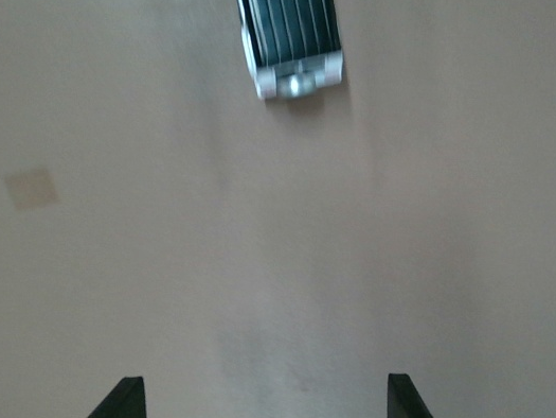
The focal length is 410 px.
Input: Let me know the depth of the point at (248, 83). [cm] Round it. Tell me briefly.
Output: Somewhere near 25 cm.
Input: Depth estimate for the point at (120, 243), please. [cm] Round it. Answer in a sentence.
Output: The depth is 27 cm.
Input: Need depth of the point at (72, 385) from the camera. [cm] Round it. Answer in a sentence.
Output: The depth is 29 cm.
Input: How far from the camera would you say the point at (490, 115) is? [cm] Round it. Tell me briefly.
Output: About 25 cm from the camera.
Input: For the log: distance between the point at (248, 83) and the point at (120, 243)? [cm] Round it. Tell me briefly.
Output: 13 cm or so.
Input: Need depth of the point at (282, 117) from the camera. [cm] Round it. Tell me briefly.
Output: 25 cm or so.
